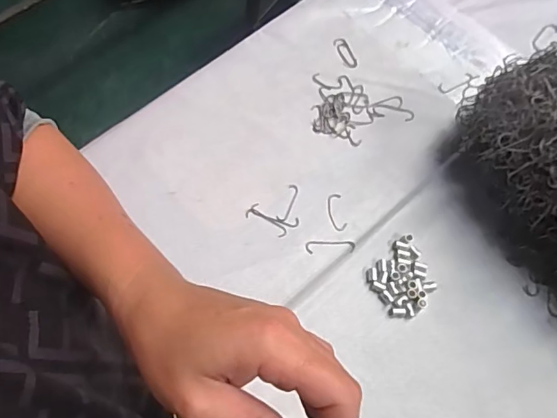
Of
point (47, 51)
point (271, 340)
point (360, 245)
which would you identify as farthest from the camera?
point (47, 51)

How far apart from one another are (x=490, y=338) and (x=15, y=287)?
38.7 centimetres

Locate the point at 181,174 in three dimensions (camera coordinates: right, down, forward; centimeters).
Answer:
(-9.9, -3.5, 47.7)

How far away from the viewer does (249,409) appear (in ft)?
0.713

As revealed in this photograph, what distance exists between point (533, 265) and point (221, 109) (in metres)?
0.332

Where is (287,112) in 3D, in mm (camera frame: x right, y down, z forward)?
(7, -103, 521)

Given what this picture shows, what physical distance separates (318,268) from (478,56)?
0.324 metres

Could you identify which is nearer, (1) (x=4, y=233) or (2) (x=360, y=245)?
(1) (x=4, y=233)

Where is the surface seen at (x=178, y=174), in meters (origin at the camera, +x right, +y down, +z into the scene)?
(-0.102, -0.035, 0.477)

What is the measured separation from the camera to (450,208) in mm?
496

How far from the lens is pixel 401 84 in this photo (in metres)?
0.552

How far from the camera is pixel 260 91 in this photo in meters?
0.528

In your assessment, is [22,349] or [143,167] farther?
[143,167]

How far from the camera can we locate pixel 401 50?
0.577 meters

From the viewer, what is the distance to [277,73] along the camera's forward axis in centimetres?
53.9

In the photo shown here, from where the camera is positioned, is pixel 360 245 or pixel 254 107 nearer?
pixel 360 245

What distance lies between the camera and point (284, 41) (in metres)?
0.561

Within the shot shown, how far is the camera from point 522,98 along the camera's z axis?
434 mm

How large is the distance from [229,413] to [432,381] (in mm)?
269

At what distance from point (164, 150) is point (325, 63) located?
0.690 ft

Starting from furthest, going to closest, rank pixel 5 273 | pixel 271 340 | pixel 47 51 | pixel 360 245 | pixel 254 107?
pixel 47 51
pixel 254 107
pixel 360 245
pixel 5 273
pixel 271 340

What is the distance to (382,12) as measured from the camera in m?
0.592

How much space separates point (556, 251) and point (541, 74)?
0.153 metres
